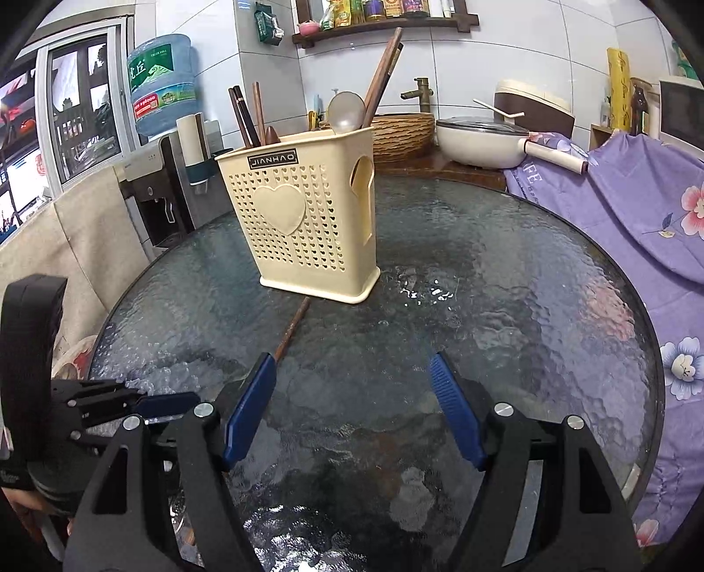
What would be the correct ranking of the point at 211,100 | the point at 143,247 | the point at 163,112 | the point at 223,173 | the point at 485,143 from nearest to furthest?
1. the point at 223,173
2. the point at 485,143
3. the point at 163,112
4. the point at 211,100
5. the point at 143,247

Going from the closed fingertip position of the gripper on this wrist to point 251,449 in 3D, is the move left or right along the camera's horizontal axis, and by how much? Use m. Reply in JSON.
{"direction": "left", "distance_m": 0.070}

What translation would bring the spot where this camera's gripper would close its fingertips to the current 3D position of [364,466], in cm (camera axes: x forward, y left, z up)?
(1.1, -0.7, -7.6)

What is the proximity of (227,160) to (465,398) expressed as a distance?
255 millimetres

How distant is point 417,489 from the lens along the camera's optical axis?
123 mm

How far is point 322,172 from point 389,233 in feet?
0.67

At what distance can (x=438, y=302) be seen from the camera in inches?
9.89

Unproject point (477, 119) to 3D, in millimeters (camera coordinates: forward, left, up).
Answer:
(660, -387, 509)

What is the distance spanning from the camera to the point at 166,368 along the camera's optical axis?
0.22 meters

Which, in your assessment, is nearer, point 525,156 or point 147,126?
point 525,156

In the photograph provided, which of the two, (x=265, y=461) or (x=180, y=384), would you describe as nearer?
(x=265, y=461)

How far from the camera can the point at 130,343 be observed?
248mm

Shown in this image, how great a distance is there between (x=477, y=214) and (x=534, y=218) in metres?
0.11

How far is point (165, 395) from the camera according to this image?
6.06 inches

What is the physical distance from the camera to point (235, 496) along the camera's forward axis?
0.401 feet

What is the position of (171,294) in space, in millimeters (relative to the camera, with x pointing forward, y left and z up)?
(325, 258, -15)

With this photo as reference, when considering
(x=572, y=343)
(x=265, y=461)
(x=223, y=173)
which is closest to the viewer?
(x=265, y=461)

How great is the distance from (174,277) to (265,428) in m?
0.32

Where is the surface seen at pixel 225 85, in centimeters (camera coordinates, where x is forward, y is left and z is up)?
(70.0, 45.6, 71.7)

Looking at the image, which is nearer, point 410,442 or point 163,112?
point 410,442

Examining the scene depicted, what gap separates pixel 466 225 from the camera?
1.235 ft

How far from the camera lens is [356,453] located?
0.15 m

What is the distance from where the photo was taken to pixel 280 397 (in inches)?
7.37

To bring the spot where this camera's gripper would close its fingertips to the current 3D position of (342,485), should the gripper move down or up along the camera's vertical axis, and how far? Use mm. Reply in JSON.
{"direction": "down", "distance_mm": 85}

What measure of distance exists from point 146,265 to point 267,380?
47.09 inches

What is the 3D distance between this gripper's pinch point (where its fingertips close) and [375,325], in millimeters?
111

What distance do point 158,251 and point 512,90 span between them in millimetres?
1462
